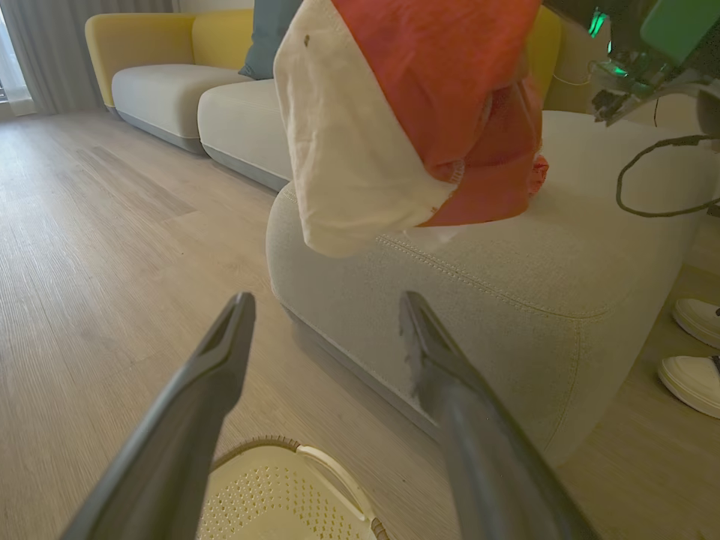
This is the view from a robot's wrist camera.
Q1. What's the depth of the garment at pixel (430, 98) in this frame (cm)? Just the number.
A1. 15.2

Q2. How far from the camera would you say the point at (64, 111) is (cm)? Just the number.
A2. 270.3

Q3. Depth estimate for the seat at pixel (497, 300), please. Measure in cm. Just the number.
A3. 40.4

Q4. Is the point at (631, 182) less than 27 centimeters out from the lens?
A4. no

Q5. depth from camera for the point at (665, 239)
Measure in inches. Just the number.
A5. 20.9

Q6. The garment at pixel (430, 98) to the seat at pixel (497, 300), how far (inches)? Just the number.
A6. 11.7

